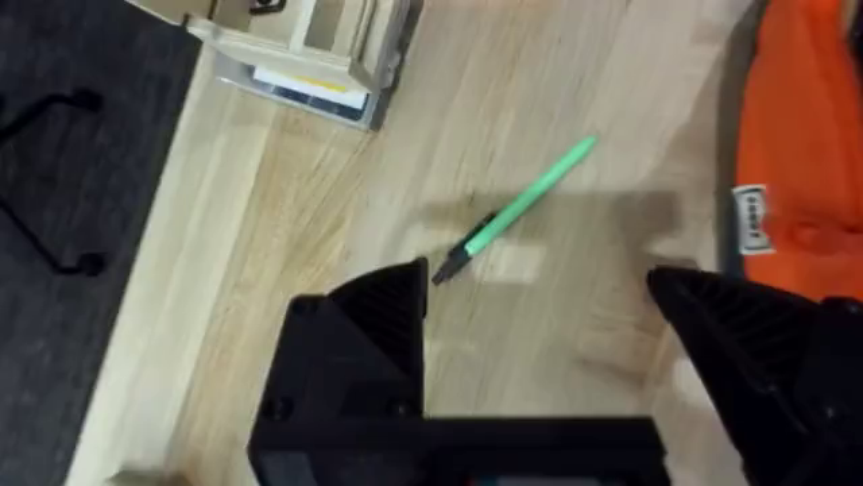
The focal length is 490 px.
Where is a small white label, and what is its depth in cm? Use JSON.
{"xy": [750, 195], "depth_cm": 27.1}
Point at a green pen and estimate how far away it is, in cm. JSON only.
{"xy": [499, 220], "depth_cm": 33.8}
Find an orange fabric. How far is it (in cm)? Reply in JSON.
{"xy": [801, 122], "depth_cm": 23.4}
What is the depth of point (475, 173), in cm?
35.2
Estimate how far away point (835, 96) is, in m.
0.216
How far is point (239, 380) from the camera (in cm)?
39.3
